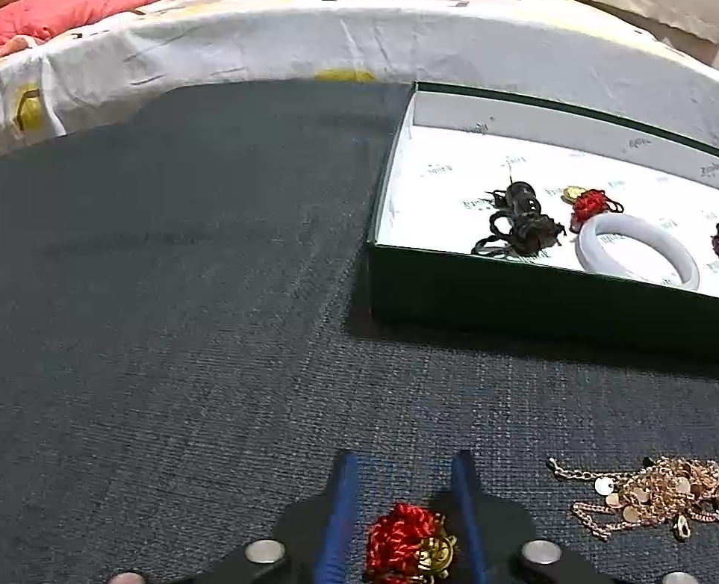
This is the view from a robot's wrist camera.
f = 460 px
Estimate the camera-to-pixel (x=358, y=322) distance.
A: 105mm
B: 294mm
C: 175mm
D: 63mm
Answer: C
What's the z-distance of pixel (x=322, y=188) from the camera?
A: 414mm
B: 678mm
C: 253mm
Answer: C
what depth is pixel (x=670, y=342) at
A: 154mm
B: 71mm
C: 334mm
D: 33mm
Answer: A
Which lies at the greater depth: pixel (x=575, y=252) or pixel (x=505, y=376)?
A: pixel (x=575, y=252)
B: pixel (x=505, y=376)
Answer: A
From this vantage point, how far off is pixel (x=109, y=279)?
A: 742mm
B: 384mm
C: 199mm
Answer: C
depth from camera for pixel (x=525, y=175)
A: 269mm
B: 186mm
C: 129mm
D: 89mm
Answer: A
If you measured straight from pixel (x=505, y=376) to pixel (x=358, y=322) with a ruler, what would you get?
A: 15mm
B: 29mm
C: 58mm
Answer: C
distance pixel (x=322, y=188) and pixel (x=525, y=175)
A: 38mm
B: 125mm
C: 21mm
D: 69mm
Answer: B
